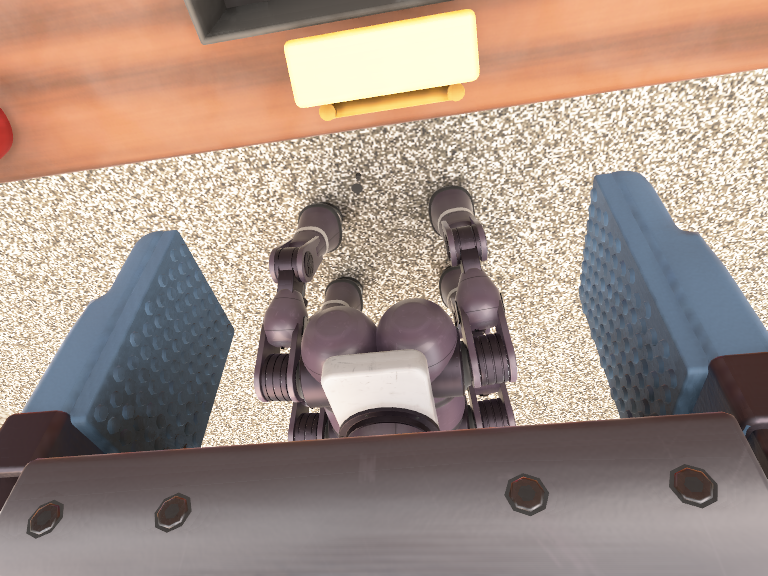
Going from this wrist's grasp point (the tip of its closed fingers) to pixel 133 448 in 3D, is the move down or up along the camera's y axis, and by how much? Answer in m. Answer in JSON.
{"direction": "down", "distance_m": 0.037}

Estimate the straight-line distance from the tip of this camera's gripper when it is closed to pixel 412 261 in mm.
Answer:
1372

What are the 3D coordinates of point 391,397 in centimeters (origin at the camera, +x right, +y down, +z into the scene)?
(1.3, 19.4, 92.7)

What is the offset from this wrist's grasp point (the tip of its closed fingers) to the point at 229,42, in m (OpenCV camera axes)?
(-0.102, -0.155, 0.212)

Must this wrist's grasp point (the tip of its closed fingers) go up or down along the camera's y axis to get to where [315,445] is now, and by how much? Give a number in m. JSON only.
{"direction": "down", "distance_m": 0.027}

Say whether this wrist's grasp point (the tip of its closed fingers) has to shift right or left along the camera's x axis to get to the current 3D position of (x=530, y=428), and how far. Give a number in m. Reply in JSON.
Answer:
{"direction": "right", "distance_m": 0.017}

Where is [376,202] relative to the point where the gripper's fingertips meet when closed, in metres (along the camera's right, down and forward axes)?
(-0.020, -0.216, 1.226)

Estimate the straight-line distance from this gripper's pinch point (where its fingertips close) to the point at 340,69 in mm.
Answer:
180

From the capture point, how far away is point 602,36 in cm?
33.6

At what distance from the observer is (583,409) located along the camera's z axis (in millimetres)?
2018

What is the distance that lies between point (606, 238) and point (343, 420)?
92.4cm

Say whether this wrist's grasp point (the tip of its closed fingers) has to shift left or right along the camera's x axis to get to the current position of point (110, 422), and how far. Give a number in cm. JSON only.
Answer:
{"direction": "left", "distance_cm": 5.0}

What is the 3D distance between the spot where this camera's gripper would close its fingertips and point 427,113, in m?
0.273

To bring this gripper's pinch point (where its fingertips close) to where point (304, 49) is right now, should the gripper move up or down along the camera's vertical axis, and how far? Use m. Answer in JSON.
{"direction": "up", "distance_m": 0.117}

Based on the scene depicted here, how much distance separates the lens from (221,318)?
0.142 m

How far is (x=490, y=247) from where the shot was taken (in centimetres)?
145.6

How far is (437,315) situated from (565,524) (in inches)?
35.06

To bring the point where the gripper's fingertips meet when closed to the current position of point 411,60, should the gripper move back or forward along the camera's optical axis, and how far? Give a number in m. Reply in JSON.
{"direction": "forward", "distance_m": 0.138}

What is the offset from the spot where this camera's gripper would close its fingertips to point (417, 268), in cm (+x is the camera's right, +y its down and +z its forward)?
(9.6, -5.0, 138.6)

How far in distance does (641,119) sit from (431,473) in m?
1.322
